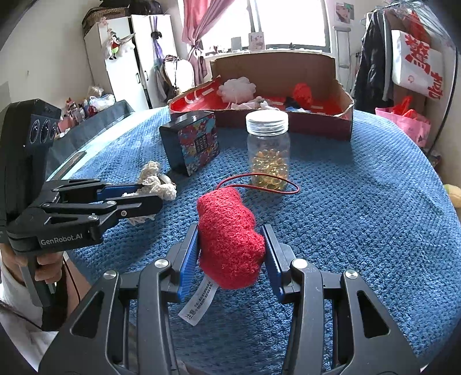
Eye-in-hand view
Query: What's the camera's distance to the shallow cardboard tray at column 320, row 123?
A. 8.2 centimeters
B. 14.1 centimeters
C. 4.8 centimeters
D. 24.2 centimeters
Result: D
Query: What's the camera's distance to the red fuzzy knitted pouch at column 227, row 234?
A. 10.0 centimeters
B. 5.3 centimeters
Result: A
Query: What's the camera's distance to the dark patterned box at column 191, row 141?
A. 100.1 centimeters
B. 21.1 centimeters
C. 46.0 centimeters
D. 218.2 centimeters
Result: B
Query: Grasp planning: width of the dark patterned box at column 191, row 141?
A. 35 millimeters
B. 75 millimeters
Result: B
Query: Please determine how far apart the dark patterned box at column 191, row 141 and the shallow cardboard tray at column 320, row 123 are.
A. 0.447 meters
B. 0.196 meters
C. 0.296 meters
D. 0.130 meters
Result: B
